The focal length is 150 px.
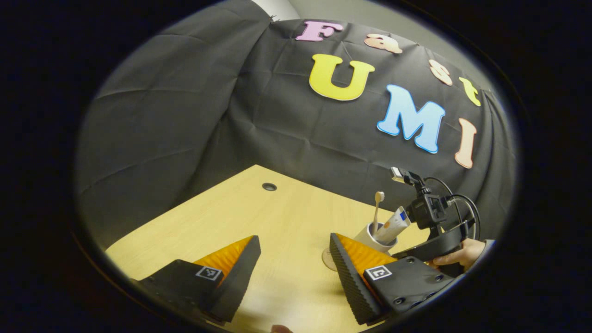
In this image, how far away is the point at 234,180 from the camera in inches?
22.38

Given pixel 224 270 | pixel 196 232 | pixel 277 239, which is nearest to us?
pixel 224 270

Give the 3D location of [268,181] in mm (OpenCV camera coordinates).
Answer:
(-124, 56, 650)

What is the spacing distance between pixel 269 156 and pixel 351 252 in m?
0.790

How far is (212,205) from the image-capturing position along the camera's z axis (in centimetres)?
38.8

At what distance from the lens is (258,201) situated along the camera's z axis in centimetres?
48.4

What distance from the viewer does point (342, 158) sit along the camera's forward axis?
0.758 meters

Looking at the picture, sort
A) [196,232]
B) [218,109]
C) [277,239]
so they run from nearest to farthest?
[196,232], [277,239], [218,109]

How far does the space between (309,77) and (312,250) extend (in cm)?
92.7

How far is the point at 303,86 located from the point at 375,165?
2.125ft

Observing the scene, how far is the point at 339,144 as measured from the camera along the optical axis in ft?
2.453

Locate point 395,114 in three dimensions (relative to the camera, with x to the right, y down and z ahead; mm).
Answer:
(538, -345, 629)

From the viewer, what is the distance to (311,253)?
32.5cm

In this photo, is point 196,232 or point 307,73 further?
point 307,73

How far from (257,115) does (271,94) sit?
17.5cm

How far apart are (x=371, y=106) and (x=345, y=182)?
0.505 metres

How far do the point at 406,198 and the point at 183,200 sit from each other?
1.437 m

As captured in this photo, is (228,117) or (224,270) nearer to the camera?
(224,270)

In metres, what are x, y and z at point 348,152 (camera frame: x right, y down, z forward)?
(0.272, -0.105, 0.745)

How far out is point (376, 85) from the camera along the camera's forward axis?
0.624 metres

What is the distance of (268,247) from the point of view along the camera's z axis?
12.26 inches

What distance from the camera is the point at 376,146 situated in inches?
27.66
